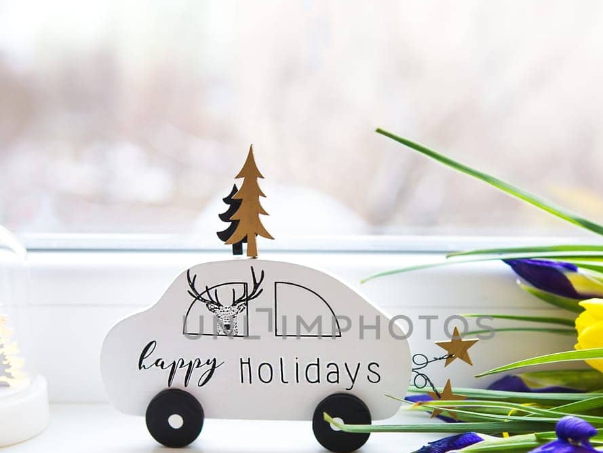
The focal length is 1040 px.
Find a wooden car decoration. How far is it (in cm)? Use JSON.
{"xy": [256, 347], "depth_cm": 50.8}
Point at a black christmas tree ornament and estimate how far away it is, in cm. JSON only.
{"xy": [230, 219], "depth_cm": 49.3}
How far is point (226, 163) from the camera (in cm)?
60.3
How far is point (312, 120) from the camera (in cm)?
59.7
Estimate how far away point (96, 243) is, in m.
0.602
